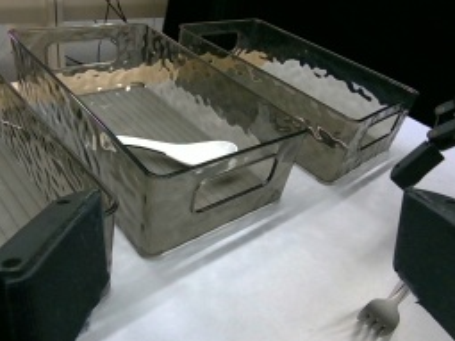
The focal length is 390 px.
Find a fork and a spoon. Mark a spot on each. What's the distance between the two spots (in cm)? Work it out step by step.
Fork: pixel (380, 313), depth ~ 26.7 cm
Spoon: pixel (197, 152), depth ~ 37.1 cm
Difference across the image ~ 17.9 cm
Depth difference = 37.1 - 26.7 = 10.4 cm
Distance = sqrt(difference across the image**2 + depth difference**2) = sqrt(17.9**2 + 10.4**2) = 20.7 cm
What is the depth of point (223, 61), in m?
0.444
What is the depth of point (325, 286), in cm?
29.1
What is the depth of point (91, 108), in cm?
43.2
